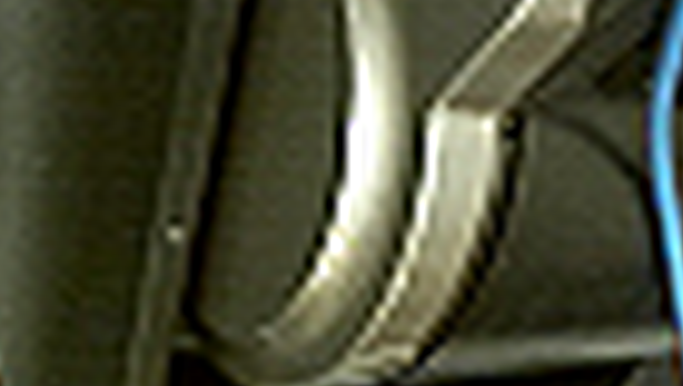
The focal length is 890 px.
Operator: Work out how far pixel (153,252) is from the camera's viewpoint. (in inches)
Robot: 8.1
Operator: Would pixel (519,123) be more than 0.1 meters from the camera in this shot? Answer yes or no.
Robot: Yes
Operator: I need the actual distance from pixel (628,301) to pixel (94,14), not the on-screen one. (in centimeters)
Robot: 14.1
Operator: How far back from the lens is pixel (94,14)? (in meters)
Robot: 0.205
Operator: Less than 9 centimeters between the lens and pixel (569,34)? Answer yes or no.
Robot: No
